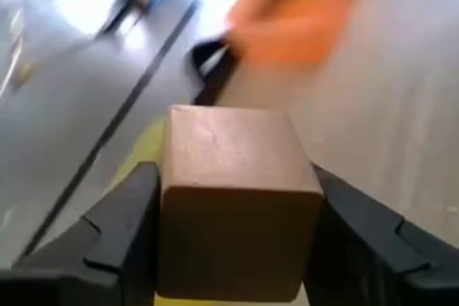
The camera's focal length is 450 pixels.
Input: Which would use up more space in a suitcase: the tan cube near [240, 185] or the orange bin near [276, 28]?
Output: the orange bin
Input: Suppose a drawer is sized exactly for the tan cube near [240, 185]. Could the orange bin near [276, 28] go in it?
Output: no
